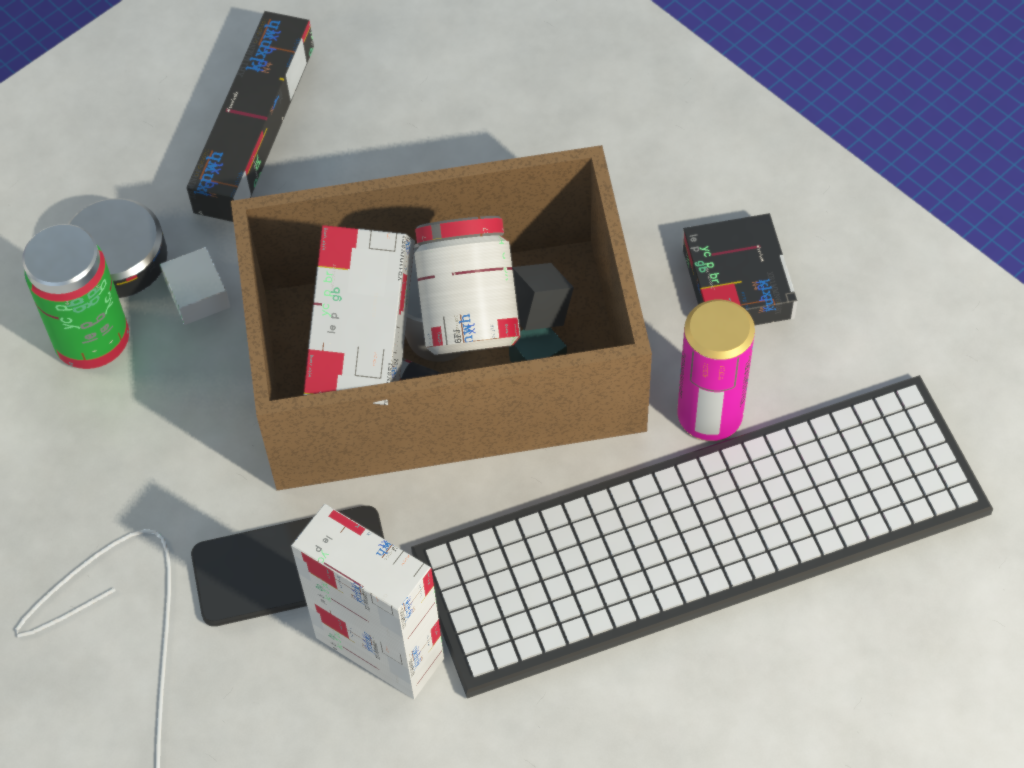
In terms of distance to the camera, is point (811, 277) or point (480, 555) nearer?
point (480, 555)

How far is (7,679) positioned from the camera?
61.27 inches

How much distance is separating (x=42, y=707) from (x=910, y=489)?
0.685m

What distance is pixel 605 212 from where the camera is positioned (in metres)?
1.616

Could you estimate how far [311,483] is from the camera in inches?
64.26

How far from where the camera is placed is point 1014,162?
2.889m

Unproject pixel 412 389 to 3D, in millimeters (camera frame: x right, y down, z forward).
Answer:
(-75, 4, 1538)

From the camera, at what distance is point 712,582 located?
156.3 centimetres

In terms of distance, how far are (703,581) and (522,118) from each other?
48.0 cm

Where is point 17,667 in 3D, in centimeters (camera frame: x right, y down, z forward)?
(-37.6, 21.6, 156.1)

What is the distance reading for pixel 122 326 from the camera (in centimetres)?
168.1

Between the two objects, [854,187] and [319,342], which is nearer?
[319,342]

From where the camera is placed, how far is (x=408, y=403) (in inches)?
61.08

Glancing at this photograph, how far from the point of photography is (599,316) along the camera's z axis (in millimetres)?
1705

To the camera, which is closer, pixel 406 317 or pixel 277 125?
pixel 406 317

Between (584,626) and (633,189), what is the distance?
421 mm

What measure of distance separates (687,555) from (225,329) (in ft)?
1.426
